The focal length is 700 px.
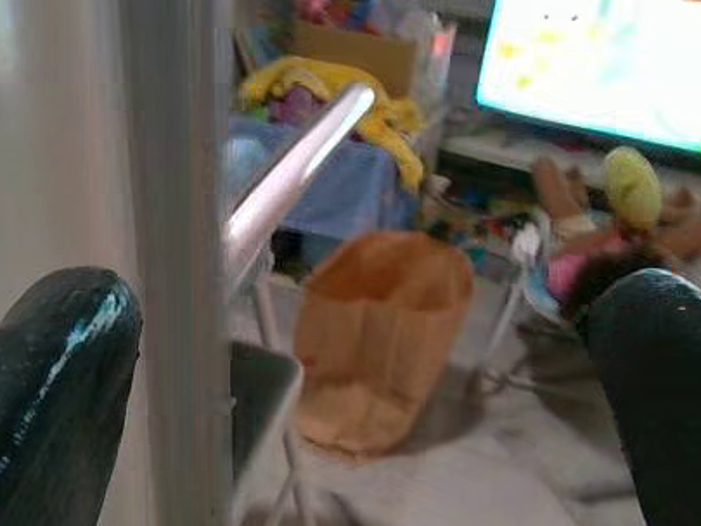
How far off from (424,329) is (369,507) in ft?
0.975

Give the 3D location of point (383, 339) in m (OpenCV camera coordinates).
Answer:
(0.049, 0.118, 1.092)

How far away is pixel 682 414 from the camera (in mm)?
82

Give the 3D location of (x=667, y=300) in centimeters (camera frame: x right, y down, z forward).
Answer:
(4.0, 0.5, 9.1)

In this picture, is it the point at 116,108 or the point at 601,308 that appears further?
the point at 116,108

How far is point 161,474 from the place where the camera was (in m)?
0.270

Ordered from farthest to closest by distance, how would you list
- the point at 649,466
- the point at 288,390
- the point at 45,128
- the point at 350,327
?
1. the point at 350,327
2. the point at 288,390
3. the point at 45,128
4. the point at 649,466

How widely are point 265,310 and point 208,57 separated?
63.5 cm

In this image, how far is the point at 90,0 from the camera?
169 mm

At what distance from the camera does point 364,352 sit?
1.118 meters

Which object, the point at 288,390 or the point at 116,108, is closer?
the point at 116,108

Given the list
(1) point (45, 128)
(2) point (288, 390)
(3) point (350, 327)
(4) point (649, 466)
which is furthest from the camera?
(3) point (350, 327)

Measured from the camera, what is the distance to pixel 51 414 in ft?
0.225

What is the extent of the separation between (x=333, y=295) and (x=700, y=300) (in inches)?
41.78

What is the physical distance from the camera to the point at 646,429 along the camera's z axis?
9.0 cm

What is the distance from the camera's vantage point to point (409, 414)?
1.172 metres

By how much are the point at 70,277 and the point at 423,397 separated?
1.117 meters

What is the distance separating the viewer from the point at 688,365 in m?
0.080

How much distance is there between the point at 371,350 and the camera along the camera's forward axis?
3.646 ft

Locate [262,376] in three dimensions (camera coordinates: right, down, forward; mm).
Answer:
(-97, 124, 769)

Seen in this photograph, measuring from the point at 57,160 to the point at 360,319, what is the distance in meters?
0.913

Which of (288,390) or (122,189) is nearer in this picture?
(122,189)

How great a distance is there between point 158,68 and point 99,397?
140 mm
